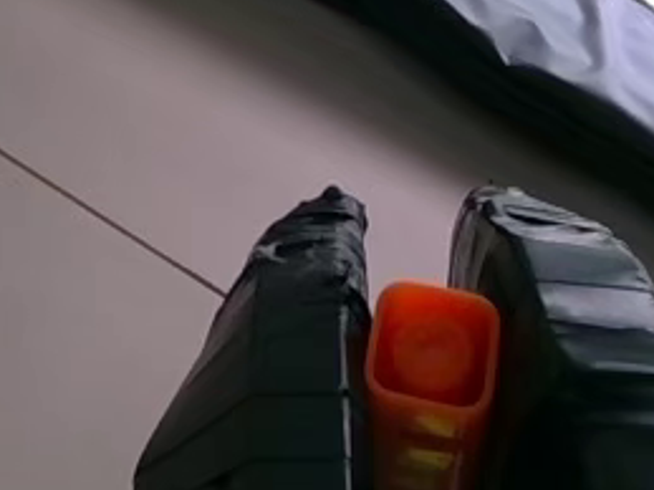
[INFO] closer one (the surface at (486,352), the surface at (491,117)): The surface at (486,352).
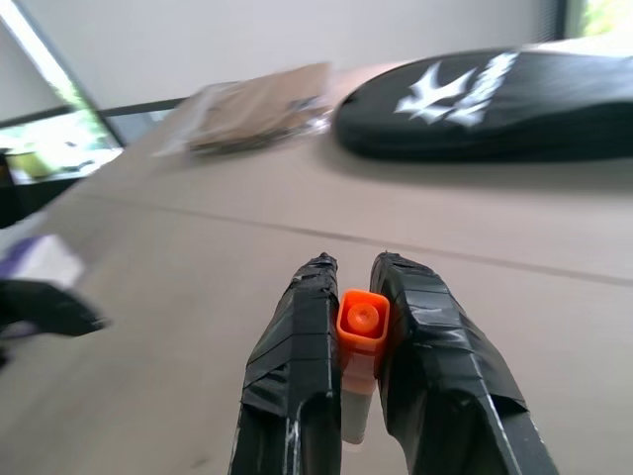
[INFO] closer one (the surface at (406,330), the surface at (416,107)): The surface at (406,330).
